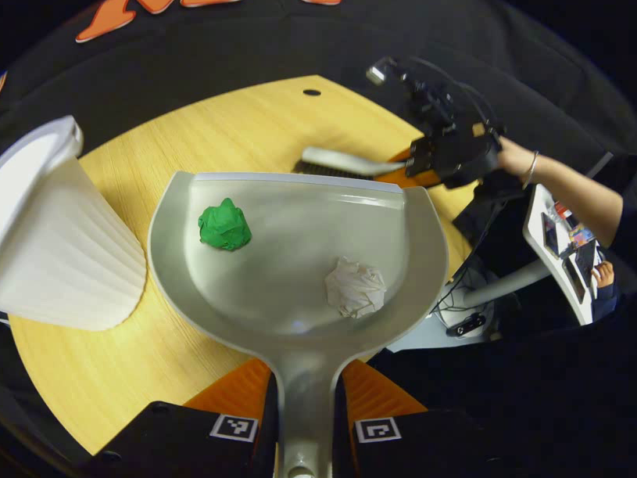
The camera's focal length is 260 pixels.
1. how far is the white crumpled wad at [356, 286] from the green paper ball at [224, 225] in real life
about 3.8 inches
2. Not the pixel distance, the real one: how far is the surface at [268, 262] from the dustpan at [291, 256]?
about 0.7 inches
3. Say which is more distant from the camera: the surface at [404, 215] or the green paper ball at [224, 225].
the surface at [404, 215]
4. What's the camera's distance to the dustpan at [291, 256]?
about 6.7 inches
5. What's the camera's distance to the white crumpled wad at [356, 286]?
about 6.3 inches
6. Depth reading at the surface at [148, 310]?
about 11.1 inches
7. Checking: how far is the surface at [317, 134] from my camera right now?
about 20.4 inches
8. Is the distance from the camera to the surface at [292, 187] greater than the distance to the surface at [230, 304]?
yes
